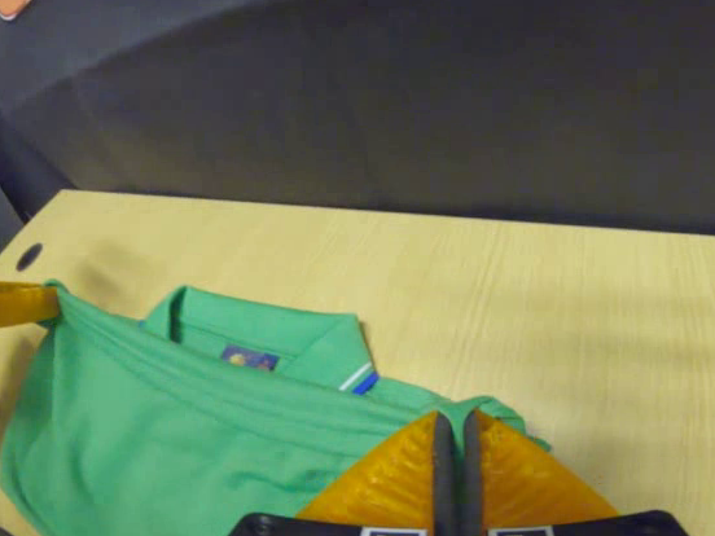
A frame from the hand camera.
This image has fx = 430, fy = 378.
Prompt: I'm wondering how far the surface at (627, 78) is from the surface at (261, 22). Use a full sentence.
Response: From the surface at (261, 22) to the surface at (627, 78) it is 21.2 centimetres.

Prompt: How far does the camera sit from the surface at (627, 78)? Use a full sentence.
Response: Measured from the camera, the surface at (627, 78) is 15.2 centimetres away.

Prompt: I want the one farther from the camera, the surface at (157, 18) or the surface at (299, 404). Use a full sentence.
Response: For the surface at (157, 18) versus the surface at (299, 404), the deeper object is the surface at (157, 18).

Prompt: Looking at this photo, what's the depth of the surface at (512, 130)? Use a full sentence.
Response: Along the camera's viewing axis, the surface at (512, 130) is 21.0 centimetres out.

